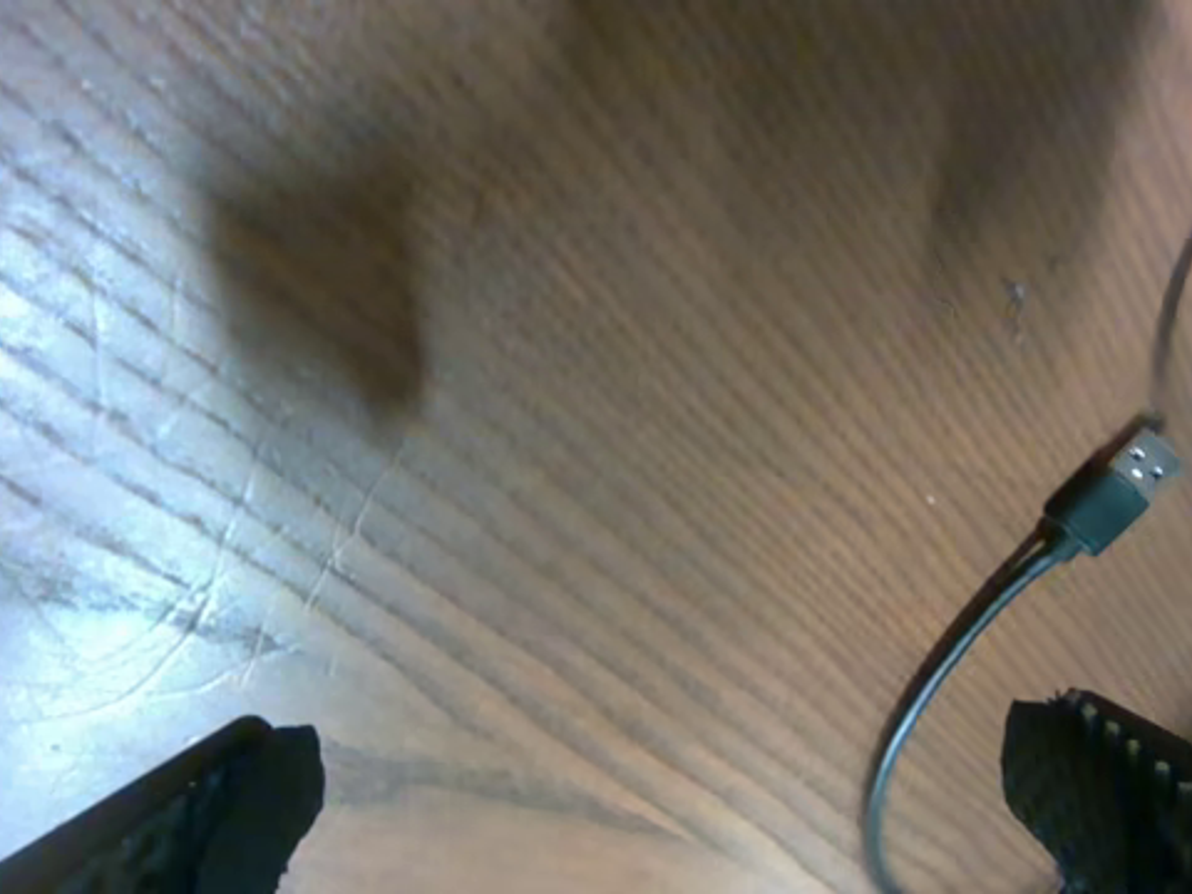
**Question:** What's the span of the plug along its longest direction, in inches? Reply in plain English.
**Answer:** Along its longest axis, the plug measures 1.3 in.

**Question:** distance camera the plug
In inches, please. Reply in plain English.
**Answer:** The plug appears at a camera distance of 7.5 in.

